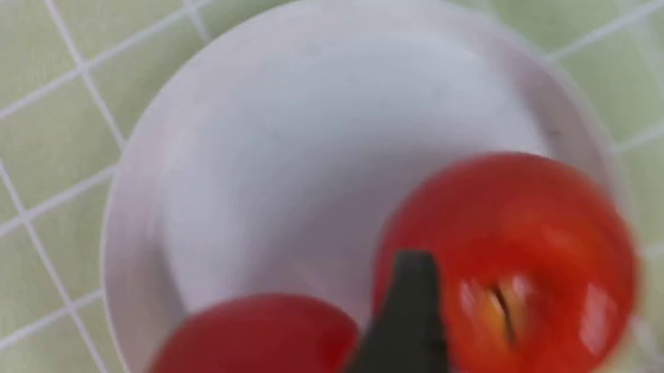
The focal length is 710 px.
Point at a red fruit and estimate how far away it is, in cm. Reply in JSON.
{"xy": [533, 249], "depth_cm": 19.8}
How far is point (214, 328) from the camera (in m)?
0.21
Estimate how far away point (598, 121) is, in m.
0.26
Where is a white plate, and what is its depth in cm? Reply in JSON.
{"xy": [269, 162], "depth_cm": 27.8}
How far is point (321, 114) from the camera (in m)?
0.28
